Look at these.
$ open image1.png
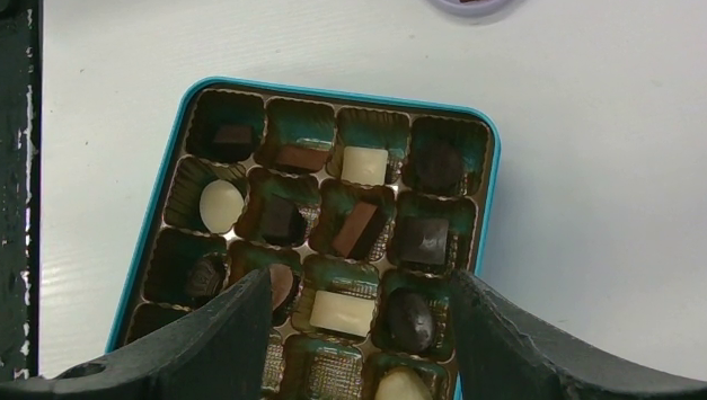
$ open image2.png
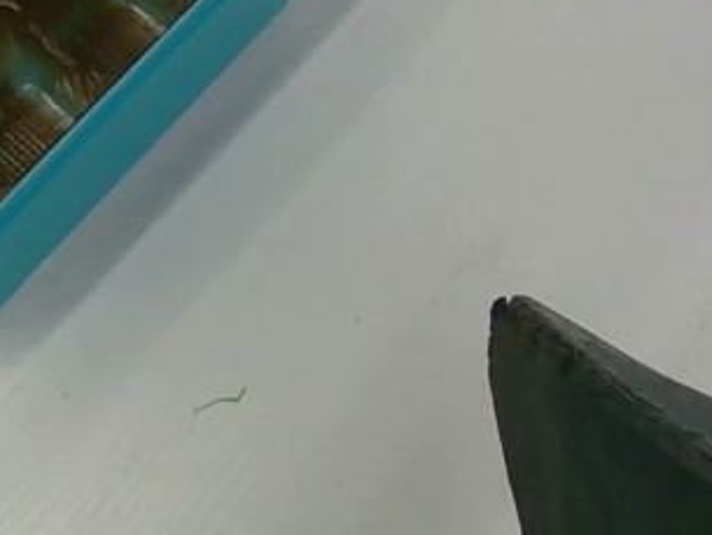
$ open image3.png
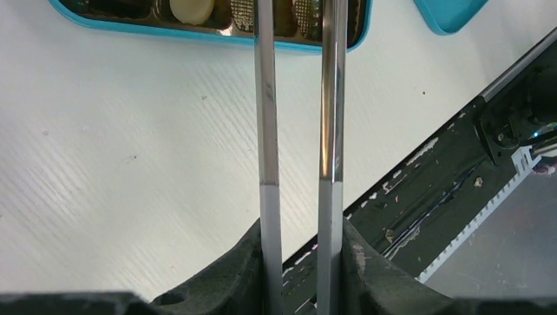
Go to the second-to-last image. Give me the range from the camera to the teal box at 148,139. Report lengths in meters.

The teal box at 148,139 sits about 0.309 m away.

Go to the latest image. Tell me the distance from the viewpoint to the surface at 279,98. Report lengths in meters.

Estimated at 0.306 m.

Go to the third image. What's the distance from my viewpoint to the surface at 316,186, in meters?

It's 0.333 m away.

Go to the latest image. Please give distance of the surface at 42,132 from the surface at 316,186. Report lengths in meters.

Estimated: 0.205 m.

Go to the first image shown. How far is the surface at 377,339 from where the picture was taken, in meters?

It's about 0.257 m away.

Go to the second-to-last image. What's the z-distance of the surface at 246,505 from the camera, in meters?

The surface at 246,505 sits about 0.302 m away.

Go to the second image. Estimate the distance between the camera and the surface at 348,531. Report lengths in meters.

0.305 m from the camera.

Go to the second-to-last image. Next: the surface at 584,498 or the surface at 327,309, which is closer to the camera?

The surface at 584,498 is closer.

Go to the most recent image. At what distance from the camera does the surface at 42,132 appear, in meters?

Estimated at 0.247 m.

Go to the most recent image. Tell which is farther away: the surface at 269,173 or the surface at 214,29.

The surface at 214,29 sits farther back.

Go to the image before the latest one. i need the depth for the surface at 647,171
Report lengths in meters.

Maybe 0.344 m.

